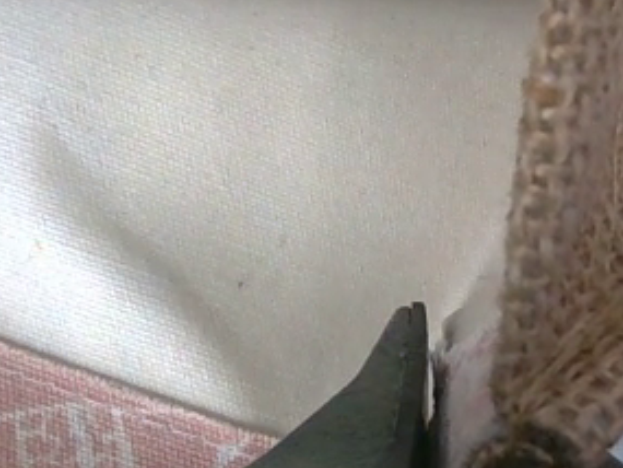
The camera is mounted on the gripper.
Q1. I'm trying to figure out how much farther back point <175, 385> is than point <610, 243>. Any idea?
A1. About 3.2 in

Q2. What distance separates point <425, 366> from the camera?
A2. About 4.6 in

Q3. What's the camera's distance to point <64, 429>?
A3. About 6.8 in

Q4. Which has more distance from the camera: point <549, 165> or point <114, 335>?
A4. Point <114, 335>

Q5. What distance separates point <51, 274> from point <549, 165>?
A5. About 4.6 in

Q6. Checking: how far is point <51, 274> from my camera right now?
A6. About 6.6 in

